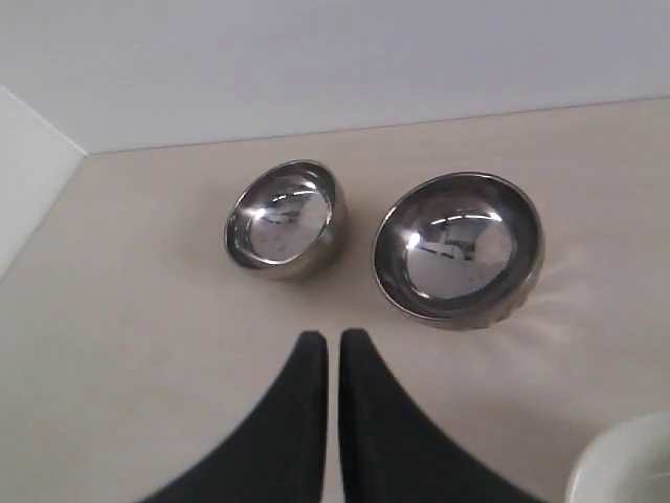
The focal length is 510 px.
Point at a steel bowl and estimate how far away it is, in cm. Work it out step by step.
Position in the image: (459, 246)
Opposite edges: (373, 250), (543, 250)
Size in pixels = 543 − 373 = 170 px
Real size ≈ 14.0 cm
Distance from the camera = focal length × real size / size in pixels = 510 × 14.0 / 170 = 42.0 cm
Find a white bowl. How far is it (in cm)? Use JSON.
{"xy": [624, 465], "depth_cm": 32.3}
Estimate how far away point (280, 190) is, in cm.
57.1
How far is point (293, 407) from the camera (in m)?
0.083
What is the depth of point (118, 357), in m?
0.629
